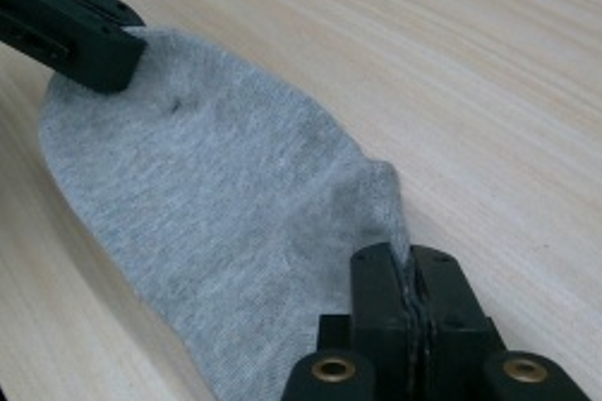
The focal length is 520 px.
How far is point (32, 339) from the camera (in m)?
0.181
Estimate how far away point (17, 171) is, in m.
0.221
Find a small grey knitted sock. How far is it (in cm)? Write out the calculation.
Position in the image: (229, 195)
Edges: (127, 274), (329, 120)
Size in the image = sqrt((329 - 127)**2 + (274 - 120)**2) = 254 px
Physical size ~ 8.4 cm
Depth = focal length * physical size / size in the image = 520 * 8.4 / 254 = 17.2 cm
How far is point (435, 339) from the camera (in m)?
0.075
